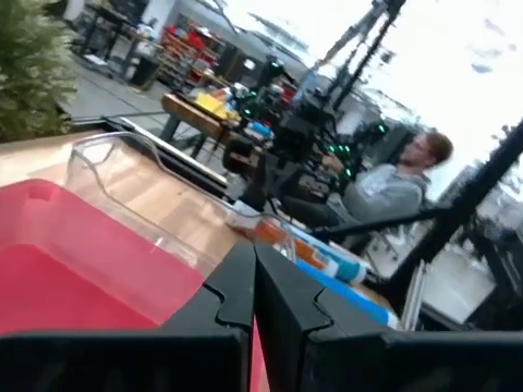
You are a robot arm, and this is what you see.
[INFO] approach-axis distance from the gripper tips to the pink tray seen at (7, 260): 18cm.
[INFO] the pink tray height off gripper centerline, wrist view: Down: 11cm.
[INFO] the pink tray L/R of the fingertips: Left.
